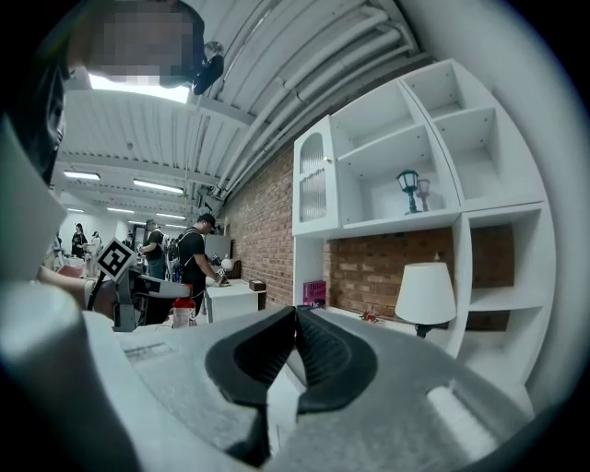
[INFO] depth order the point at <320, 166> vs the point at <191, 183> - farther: The point at <191, 183>
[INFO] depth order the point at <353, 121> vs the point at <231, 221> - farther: The point at <231, 221>
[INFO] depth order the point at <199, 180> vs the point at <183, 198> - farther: The point at <183, 198>
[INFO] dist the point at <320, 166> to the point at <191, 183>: 13.4 ft
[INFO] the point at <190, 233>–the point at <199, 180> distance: 7.3 ft
